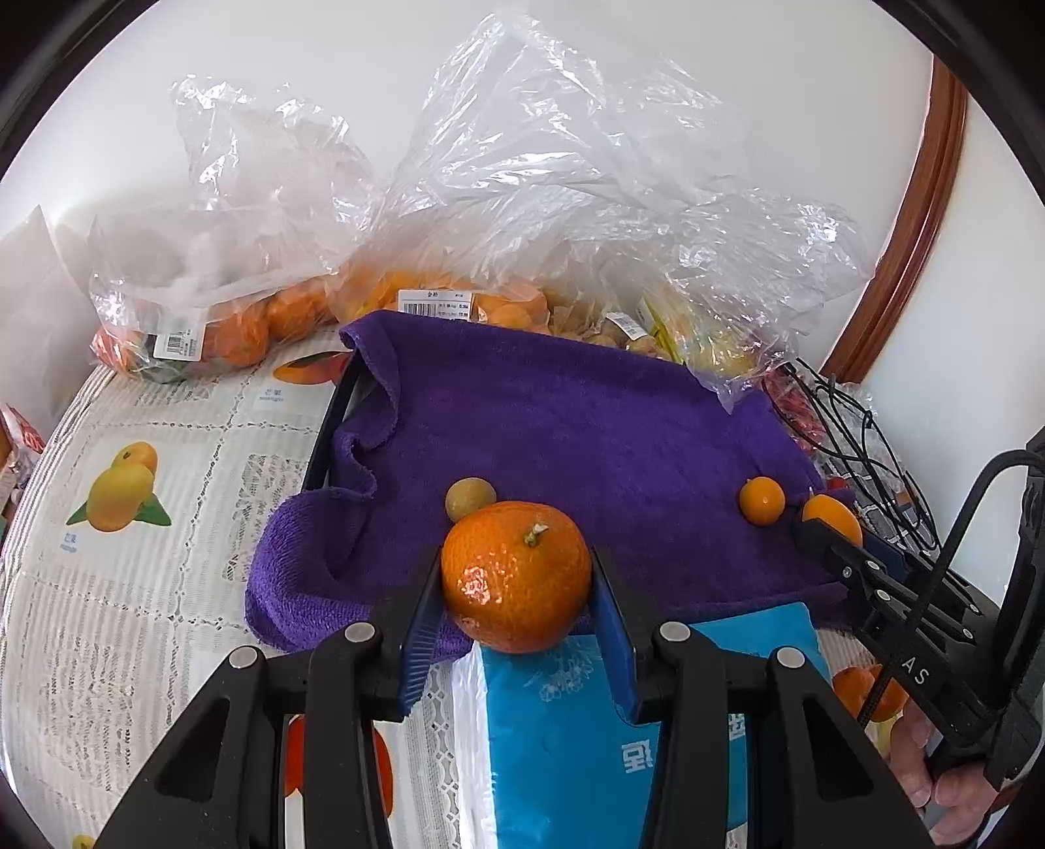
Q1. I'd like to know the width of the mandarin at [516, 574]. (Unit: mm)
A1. 38

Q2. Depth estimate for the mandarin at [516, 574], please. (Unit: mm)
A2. 92

